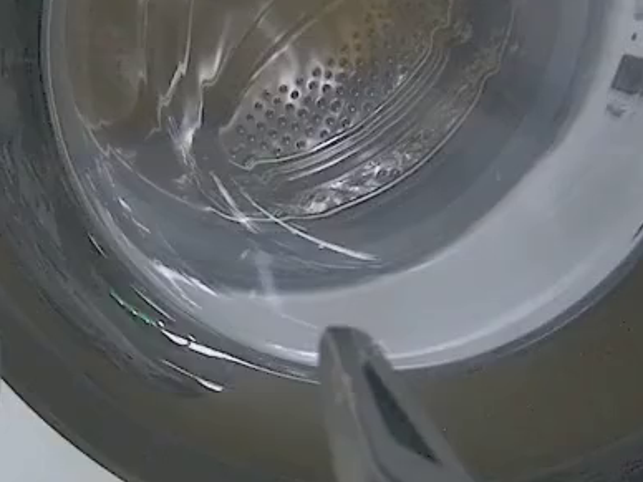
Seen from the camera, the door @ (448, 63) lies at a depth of 519 mm.
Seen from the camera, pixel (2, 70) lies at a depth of 416 mm.
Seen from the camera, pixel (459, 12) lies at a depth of 506 mm.
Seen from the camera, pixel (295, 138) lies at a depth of 526 mm.
